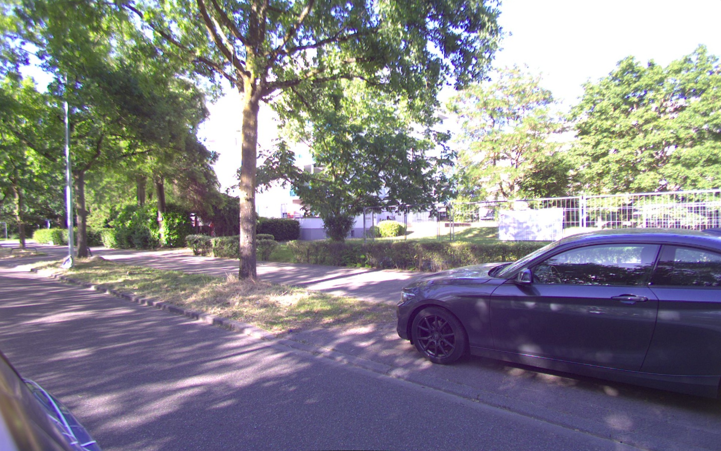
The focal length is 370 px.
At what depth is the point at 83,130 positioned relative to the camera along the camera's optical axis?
15.9 metres

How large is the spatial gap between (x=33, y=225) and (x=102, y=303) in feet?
259

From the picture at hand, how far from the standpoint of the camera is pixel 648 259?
3318mm

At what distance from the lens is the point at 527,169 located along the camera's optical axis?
23825mm

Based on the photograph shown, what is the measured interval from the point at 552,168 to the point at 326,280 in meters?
23.2

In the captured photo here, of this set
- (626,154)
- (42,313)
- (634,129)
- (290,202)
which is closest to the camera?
(42,313)

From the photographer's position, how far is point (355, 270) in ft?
40.1

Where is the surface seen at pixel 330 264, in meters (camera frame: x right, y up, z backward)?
(-0.91, -1.45, -13.88)

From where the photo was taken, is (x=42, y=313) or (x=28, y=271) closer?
(x=42, y=313)

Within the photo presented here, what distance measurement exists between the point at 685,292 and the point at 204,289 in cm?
836

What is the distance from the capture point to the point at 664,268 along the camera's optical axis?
10.3 feet

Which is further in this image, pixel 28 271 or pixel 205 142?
pixel 205 142

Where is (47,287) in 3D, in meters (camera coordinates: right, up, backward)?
(-9.00, -1.79, -10.95)

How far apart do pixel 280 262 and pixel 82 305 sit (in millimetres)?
8124

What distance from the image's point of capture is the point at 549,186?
27.0m

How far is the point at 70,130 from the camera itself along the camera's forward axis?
15966 mm

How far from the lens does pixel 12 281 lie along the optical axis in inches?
494

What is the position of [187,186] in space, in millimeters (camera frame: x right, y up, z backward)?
(-10043, 2185, -22556)

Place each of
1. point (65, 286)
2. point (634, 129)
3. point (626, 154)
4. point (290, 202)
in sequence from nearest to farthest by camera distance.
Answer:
point (65, 286)
point (626, 154)
point (634, 129)
point (290, 202)

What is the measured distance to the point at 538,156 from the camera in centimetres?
2215

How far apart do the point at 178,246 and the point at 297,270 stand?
14748 millimetres

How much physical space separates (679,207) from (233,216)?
25.7m

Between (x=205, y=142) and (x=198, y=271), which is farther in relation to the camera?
(x=205, y=142)
